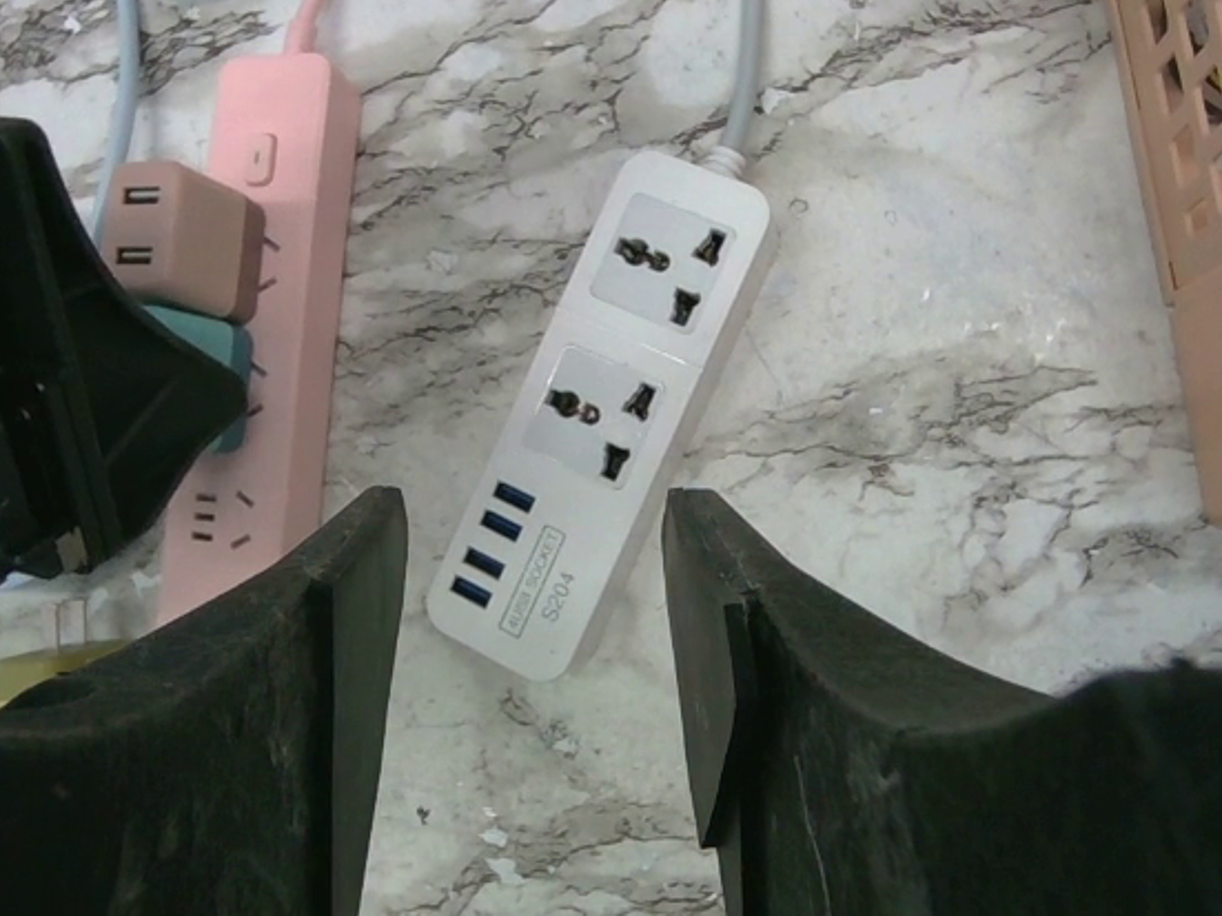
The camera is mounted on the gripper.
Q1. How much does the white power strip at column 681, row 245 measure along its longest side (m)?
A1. 0.157

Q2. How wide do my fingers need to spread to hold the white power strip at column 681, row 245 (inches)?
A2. 2.0

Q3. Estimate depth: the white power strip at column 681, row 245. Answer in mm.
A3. 283

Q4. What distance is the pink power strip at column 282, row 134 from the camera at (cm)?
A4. 32.2

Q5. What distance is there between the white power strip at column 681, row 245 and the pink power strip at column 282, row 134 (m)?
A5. 0.143

